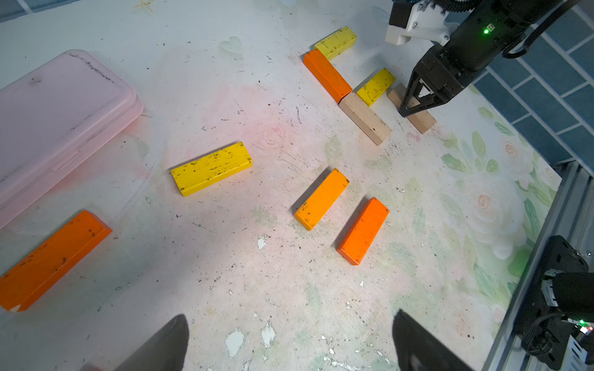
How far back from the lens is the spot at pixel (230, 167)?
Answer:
Roughly 24.9 cm from the viewpoint.
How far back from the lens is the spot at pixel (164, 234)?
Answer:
Roughly 22.7 cm from the viewpoint.
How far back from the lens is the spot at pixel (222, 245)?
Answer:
Roughly 23.7 cm from the viewpoint.
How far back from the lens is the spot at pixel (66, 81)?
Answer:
Roughly 21.8 cm from the viewpoint.
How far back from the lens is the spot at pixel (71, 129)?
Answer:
Roughly 20.7 cm from the viewpoint.
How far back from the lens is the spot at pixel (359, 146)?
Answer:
Roughly 31.9 cm from the viewpoint.
